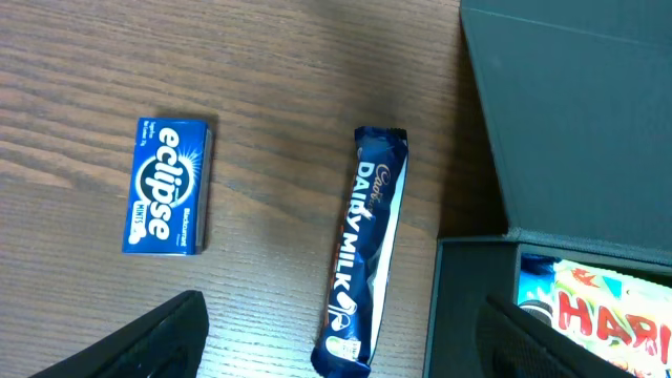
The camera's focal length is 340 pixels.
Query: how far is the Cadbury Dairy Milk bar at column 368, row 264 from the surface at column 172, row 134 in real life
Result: Roughly 13.2cm in a straight line.
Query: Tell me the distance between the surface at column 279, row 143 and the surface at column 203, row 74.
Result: ~6.8cm
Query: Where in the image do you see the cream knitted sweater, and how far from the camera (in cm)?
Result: There isn't a cream knitted sweater in this view.
